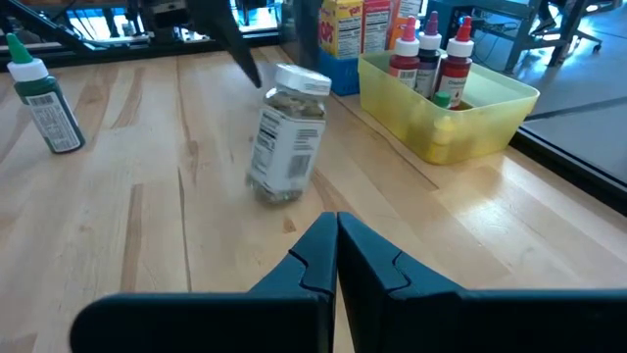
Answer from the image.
* **the spice jar located at (286, 143) span across:** 5 cm.
* **camera depth of the shallow yellow plastic tray located at (449, 136):** 31 cm.
* **length estimate for the spice jar located at (286, 143):** 11 cm.
* **estimated 3D distance, the spice jar located at (286, 143) to the shallow yellow plastic tray located at (449, 136):** 16 cm.
